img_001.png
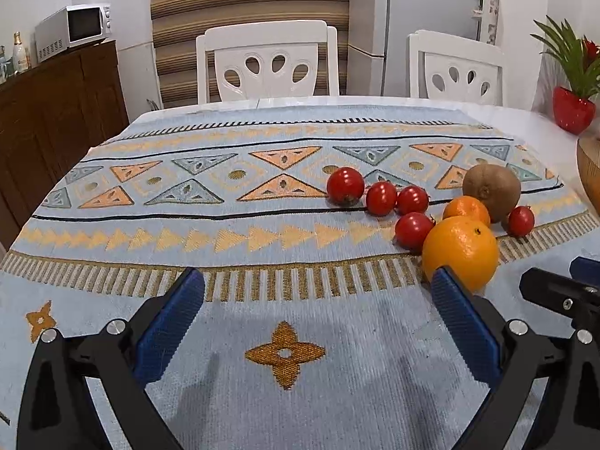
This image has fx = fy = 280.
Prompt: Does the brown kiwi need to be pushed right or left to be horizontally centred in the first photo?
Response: left

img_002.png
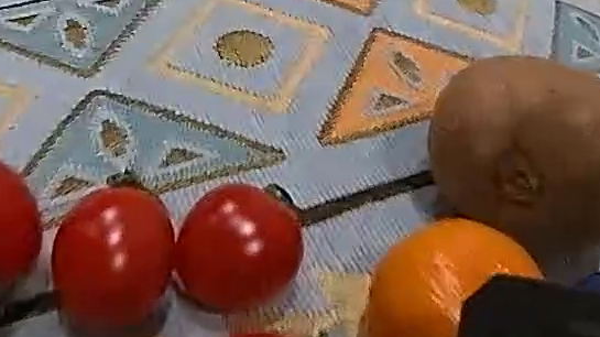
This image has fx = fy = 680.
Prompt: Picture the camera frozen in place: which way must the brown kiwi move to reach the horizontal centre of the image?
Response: left

